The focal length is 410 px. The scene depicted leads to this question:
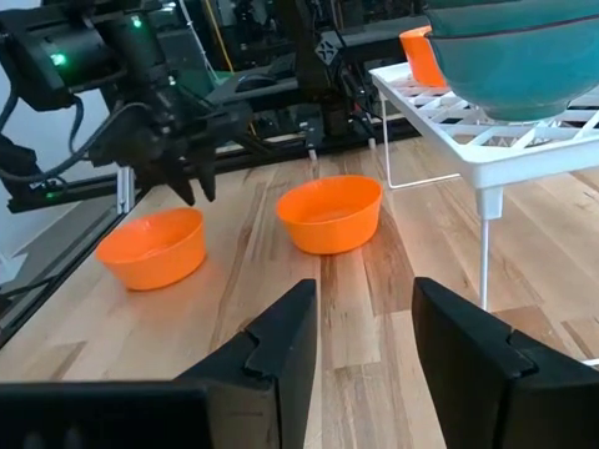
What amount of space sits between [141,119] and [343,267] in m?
0.23

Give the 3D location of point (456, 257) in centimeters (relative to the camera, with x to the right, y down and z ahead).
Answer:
(15.0, 3.2, 37.6)

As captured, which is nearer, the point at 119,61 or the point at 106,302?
the point at 119,61

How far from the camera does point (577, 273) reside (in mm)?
318

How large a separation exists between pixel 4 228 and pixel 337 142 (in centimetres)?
260.8

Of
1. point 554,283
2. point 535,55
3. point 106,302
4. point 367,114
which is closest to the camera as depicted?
point 535,55

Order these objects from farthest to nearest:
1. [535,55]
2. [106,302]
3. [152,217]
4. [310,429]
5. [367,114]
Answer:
[367,114] → [152,217] → [106,302] → [310,429] → [535,55]

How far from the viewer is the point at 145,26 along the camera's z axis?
392mm

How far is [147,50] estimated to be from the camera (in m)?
0.40

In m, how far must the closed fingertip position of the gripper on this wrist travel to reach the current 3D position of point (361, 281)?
0.28

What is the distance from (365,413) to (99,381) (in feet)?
0.73

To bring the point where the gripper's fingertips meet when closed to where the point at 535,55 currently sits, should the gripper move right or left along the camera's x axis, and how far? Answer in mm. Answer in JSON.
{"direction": "right", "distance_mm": 98}

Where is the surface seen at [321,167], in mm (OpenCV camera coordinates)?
(38, -96, 683)

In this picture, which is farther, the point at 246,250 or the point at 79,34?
the point at 246,250

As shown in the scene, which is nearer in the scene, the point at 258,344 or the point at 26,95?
the point at 258,344

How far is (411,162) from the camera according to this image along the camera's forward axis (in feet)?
2.00

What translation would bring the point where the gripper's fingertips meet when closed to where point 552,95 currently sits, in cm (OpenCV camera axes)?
(11.4, -8.7, 9.4)

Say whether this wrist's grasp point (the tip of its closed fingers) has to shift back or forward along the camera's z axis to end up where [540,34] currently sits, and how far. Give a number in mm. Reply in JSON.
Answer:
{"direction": "forward", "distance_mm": 74}

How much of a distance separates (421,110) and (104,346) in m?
0.34

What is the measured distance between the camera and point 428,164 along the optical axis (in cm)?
59.4

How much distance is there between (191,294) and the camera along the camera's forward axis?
0.42 m

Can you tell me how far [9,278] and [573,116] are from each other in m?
3.18

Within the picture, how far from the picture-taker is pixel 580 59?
0.19 m

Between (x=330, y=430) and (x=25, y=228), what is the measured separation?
118.47 inches

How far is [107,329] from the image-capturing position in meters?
0.40

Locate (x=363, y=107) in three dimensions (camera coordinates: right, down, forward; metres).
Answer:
(0.116, -0.208, 0.716)

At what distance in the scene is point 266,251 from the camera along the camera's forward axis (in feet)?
1.55
